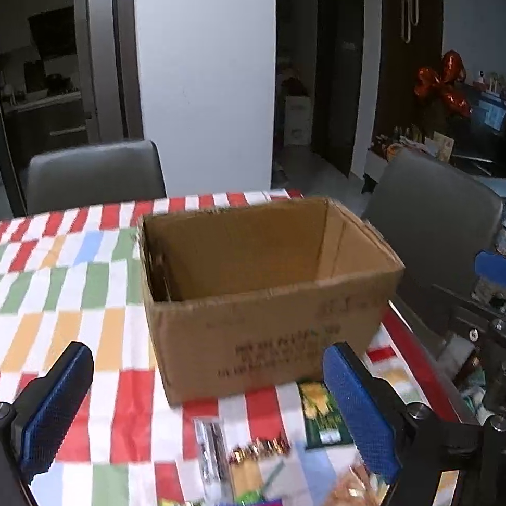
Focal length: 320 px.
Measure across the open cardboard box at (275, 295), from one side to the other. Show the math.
Actual span ≈ 20.1 cm
Edges: (260, 202), (290, 382)
Span in pixels = √((290 - 260)² + (382 - 202)²) = 182 px
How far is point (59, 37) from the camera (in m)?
2.55
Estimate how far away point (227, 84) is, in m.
1.24
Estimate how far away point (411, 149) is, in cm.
67.9
